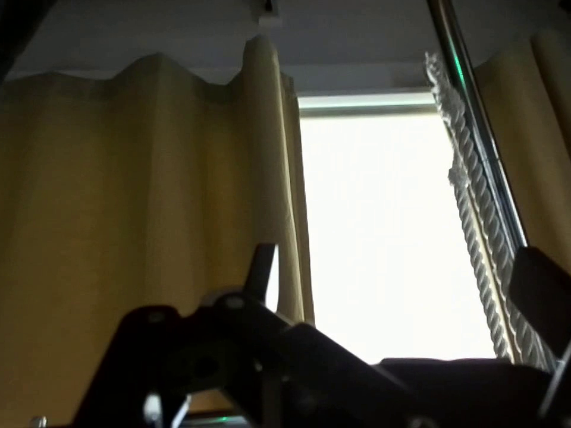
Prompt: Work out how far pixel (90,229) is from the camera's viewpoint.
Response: Approximately 106cm.

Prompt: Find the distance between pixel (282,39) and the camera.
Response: Approximately 148cm.

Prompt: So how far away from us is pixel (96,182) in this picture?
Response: Around 112cm.

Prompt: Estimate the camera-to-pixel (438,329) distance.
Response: Around 100cm.

